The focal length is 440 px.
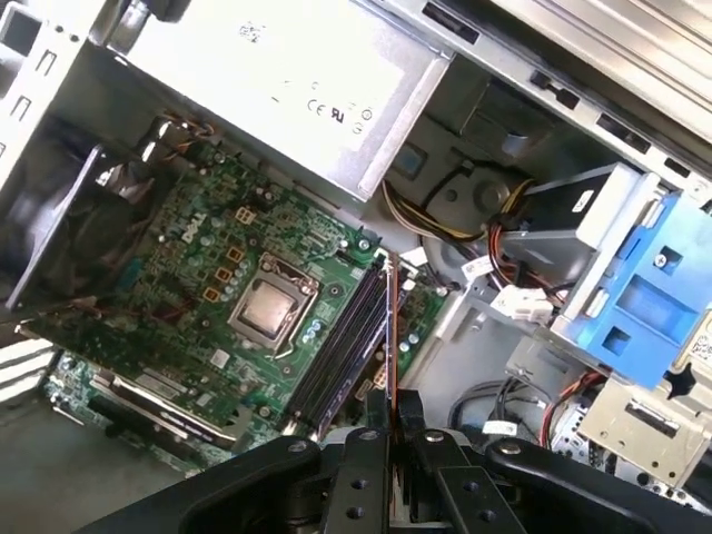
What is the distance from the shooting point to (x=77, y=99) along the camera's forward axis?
20.1 cm

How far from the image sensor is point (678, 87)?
18.7 centimetres

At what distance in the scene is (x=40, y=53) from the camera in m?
0.18

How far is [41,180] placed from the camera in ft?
0.67

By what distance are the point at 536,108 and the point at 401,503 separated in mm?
176

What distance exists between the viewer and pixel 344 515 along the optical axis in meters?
0.08

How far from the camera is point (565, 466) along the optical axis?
0.323 feet

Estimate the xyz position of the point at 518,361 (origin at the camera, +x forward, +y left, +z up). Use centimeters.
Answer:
(31.4, -11.6, -6.4)

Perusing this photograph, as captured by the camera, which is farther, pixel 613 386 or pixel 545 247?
pixel 545 247

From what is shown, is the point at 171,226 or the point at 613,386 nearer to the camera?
the point at 613,386

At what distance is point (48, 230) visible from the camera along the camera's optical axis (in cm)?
20.5

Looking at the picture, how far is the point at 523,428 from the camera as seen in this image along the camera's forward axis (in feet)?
1.24

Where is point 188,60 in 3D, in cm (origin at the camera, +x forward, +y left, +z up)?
(20.0, 7.7, 9.7)

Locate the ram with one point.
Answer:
(392, 324)

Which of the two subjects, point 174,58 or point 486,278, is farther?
point 486,278

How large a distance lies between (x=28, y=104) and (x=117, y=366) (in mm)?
170

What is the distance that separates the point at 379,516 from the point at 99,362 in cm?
26.8

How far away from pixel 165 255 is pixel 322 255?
124 millimetres
